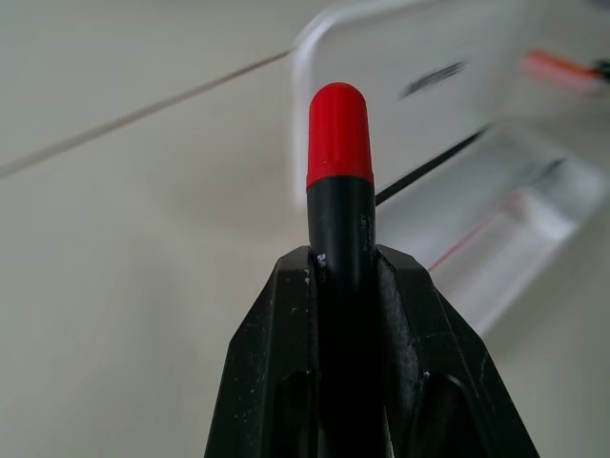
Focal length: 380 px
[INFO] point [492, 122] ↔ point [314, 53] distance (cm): 22
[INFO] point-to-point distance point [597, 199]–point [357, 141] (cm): 26
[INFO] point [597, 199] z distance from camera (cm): 27
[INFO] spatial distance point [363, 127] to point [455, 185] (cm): 17
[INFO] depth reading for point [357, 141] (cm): 10
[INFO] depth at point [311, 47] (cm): 13
